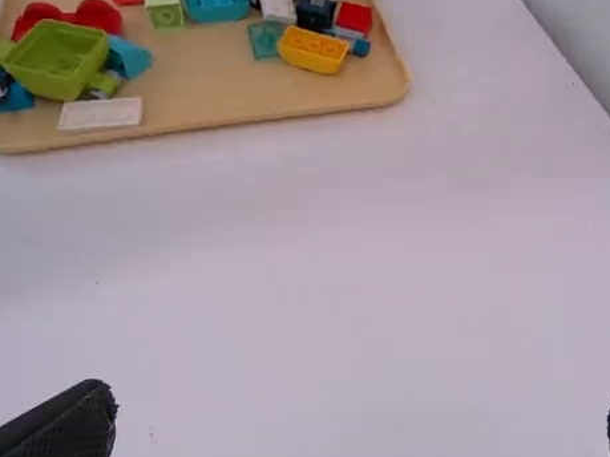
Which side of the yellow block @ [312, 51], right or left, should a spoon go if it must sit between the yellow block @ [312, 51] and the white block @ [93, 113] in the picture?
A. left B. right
A. left
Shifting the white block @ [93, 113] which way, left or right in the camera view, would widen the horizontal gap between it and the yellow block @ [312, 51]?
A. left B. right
A. left
